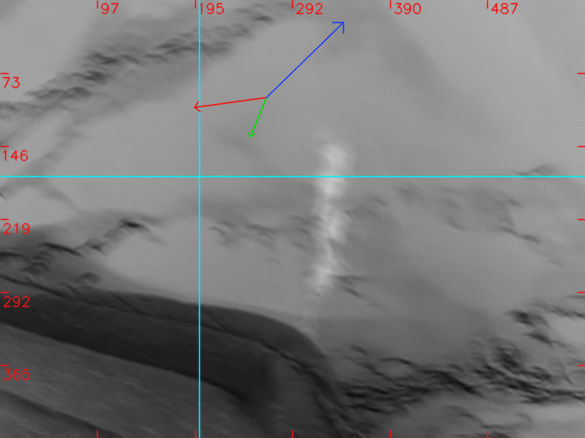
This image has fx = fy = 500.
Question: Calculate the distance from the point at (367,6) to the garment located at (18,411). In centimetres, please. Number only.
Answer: 12.8

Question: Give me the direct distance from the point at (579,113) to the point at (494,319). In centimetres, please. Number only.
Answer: 5.5

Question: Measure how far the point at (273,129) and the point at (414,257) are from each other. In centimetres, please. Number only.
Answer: 4.3

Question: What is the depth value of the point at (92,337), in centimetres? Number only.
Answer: 10.5

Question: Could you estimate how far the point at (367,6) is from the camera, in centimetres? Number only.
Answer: 11.9

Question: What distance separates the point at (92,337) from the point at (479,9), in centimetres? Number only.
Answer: 12.4

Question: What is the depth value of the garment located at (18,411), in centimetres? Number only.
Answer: 9.5

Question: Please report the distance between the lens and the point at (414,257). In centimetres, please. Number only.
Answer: 10.5

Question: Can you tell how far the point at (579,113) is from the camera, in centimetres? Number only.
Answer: 10.6

